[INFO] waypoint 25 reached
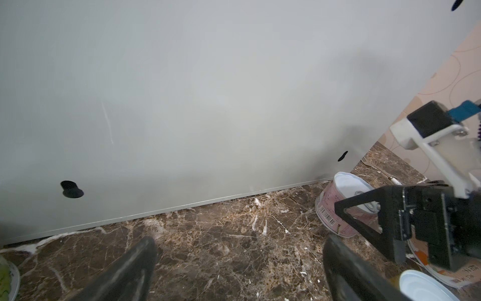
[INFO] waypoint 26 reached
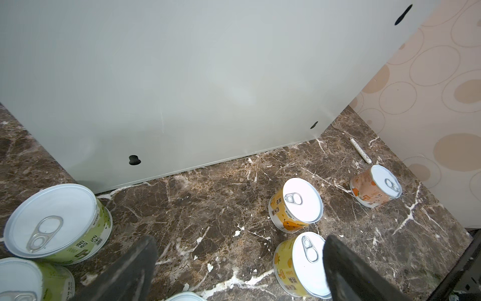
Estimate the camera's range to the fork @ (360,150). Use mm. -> 499
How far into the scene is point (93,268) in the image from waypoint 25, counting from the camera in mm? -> 171
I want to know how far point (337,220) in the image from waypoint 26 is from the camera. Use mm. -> 355
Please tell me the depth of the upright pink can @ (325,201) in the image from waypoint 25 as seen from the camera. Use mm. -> 276
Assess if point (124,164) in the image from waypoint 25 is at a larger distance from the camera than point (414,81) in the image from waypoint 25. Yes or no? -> no
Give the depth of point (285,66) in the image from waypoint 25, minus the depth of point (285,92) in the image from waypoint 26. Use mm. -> -111
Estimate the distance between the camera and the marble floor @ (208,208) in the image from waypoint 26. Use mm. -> 297
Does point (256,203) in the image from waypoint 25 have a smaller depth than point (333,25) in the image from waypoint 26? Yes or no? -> no
